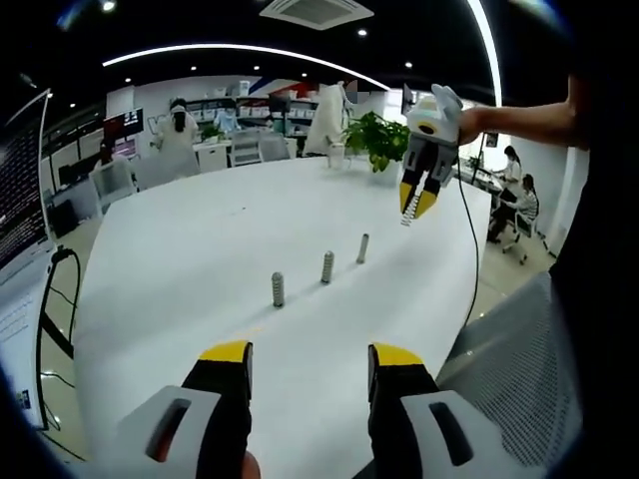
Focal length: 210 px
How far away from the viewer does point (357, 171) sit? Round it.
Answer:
1.13 m
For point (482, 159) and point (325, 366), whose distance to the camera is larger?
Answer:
point (482, 159)
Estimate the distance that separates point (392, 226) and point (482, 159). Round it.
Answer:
2.83 m
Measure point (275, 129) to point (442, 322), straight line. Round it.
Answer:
4.57 m
